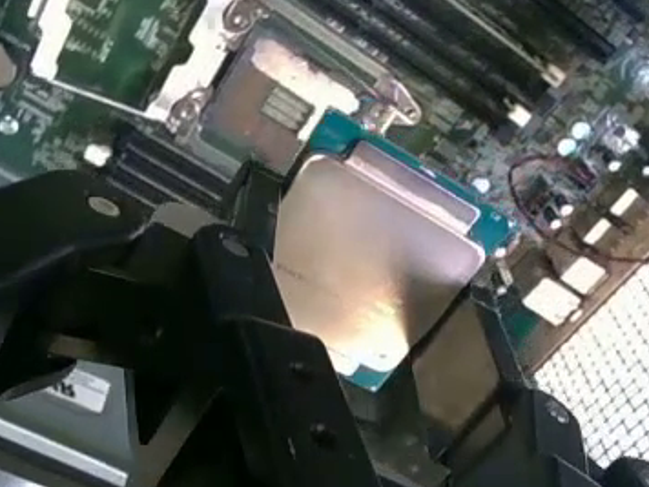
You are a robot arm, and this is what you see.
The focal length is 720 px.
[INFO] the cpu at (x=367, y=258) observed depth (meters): 0.143
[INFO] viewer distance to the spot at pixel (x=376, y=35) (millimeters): 305
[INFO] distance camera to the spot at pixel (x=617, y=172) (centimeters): 33.0
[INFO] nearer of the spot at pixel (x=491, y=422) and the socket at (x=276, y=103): spot at pixel (x=491, y=422)
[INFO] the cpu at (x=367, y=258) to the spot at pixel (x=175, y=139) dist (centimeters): 20.3
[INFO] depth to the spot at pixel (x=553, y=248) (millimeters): 342
